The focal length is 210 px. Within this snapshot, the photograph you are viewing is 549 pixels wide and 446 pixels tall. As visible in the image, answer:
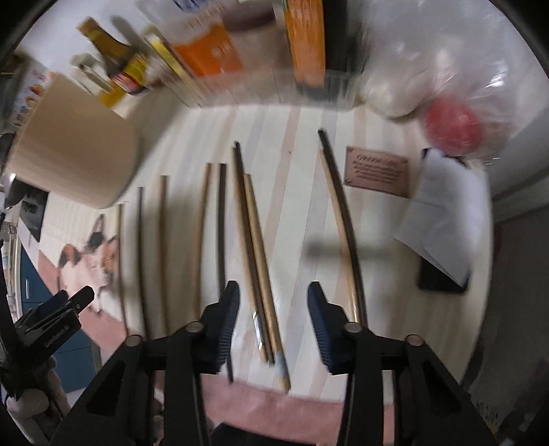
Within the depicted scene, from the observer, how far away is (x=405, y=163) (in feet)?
0.64

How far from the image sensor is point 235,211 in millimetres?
219

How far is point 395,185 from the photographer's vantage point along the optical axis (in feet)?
0.64

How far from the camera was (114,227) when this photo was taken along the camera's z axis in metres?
0.25

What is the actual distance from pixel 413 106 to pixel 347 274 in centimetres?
20.5

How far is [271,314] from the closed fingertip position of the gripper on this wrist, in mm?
80

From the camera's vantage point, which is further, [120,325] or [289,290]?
[120,325]

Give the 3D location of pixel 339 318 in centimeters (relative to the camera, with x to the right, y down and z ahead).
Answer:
(2.7, 3.6, 8.1)

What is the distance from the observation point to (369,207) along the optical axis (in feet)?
0.64

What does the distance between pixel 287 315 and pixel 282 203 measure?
0.361 ft

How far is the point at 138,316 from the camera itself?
0.728 ft

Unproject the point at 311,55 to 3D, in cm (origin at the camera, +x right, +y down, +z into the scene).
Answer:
(3.7, -17.8, 15.7)

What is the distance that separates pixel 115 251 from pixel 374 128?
38.1 centimetres

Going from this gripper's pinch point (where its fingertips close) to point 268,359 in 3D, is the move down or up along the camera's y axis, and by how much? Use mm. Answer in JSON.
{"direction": "down", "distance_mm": 92}

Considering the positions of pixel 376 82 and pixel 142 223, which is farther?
pixel 142 223

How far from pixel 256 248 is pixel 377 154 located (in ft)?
0.54

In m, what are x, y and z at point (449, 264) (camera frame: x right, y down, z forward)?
(0.183, 0.033, 0.165)

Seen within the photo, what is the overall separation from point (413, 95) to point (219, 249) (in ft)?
0.89

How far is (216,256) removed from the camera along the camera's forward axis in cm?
21.5

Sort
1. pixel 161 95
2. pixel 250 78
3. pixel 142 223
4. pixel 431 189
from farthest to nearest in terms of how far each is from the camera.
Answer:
pixel 161 95, pixel 142 223, pixel 250 78, pixel 431 189

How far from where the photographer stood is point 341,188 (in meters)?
0.20

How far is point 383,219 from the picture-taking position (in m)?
0.19

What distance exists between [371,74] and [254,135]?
151 mm

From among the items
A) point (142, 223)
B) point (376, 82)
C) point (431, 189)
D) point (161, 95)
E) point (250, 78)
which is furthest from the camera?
point (161, 95)

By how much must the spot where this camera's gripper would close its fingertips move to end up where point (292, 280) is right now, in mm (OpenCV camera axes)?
(16, 9, 69)

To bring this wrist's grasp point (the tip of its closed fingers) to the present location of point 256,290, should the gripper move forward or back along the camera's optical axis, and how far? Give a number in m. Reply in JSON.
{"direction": "forward", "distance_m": 0.073}

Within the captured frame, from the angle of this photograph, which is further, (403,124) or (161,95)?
(161,95)
